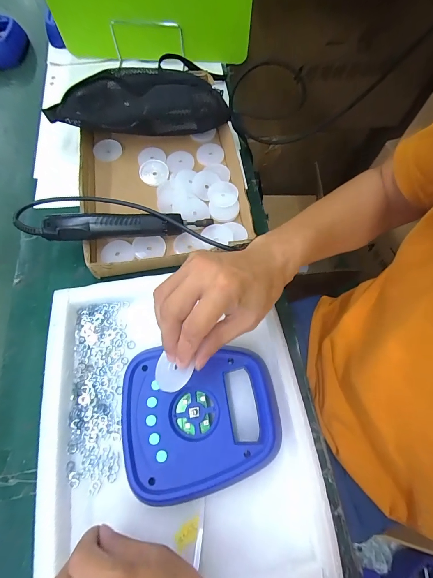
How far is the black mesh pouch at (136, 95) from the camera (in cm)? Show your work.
Endpoints: (43, 109), (230, 109)
True size ≈ 34.7 cm
Apparent size = 230 − 43 = 187 px
Focal length ≈ 290 px
Depth = focal length × true size / apparent size = 290 × 34.7 / 187 = 53.8 cm
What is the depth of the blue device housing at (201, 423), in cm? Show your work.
Endpoints: (121, 427), (281, 427)
True size ≈ 18.3 cm
Apparent size = 281 − 121 = 160 px
Depth = focal length × true size / apparent size = 290 × 18.3 / 160 = 33.2 cm
